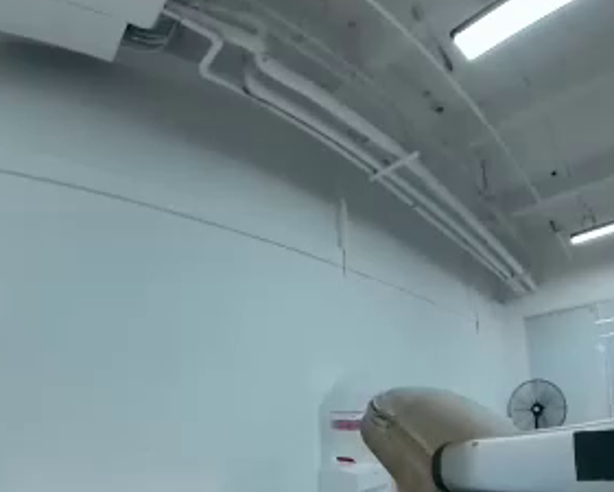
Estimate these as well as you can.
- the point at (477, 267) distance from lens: 16.1 ft
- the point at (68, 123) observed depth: 5.2 ft
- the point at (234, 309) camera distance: 5.9 ft
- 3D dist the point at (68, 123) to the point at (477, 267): 17.0 ft
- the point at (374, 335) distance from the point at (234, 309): 4.2 ft
